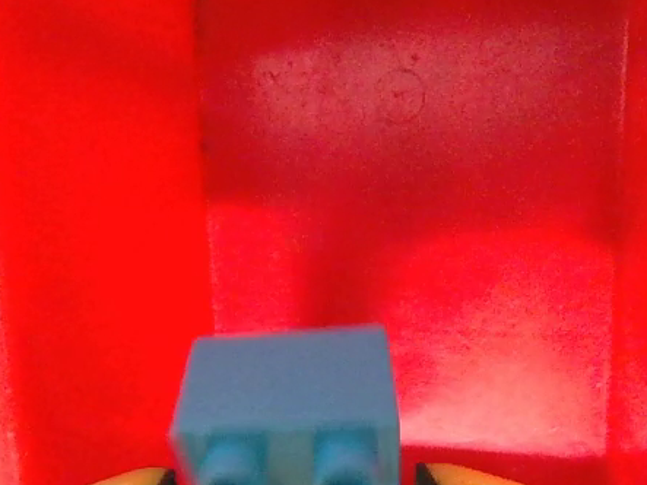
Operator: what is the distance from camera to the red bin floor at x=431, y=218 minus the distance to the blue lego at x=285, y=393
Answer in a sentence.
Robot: Taking the blue lego at x=285, y=393 as the reference, the red bin floor at x=431, y=218 is farther away by 0.045 metres.
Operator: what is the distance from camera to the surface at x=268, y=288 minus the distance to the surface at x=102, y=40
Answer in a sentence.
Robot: Taking the surface at x=102, y=40 as the reference, the surface at x=268, y=288 is farther away by 0.047 metres.
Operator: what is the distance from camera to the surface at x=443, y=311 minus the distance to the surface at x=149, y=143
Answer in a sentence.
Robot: Taking the surface at x=149, y=143 as the reference, the surface at x=443, y=311 is farther away by 0.024 metres.
